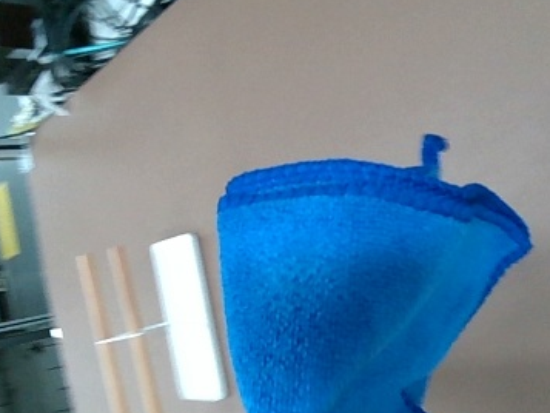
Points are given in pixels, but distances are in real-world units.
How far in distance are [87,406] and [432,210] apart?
1.178 meters

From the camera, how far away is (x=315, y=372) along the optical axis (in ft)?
0.450

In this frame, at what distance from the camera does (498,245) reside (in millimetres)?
156

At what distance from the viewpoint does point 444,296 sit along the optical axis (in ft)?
0.507

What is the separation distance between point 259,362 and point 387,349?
0.115 ft

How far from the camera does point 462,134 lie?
51.4 centimetres

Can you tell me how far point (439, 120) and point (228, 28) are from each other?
0.329m

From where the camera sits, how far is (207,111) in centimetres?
79.5

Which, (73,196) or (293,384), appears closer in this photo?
(293,384)

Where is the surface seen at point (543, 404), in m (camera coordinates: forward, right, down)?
(0.473, 0.223, 0.165)

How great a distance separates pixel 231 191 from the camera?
6.06 inches

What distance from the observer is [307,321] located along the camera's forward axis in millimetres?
139

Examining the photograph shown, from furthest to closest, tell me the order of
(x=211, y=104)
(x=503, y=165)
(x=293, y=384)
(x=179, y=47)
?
(x=179, y=47) > (x=211, y=104) > (x=503, y=165) > (x=293, y=384)

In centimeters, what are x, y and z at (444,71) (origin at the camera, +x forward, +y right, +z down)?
(52.3, 14.9, -11.9)

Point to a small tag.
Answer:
(433, 151)

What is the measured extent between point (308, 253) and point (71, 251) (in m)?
1.106

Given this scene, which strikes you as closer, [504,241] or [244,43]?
[504,241]

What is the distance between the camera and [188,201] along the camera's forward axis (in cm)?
84.4
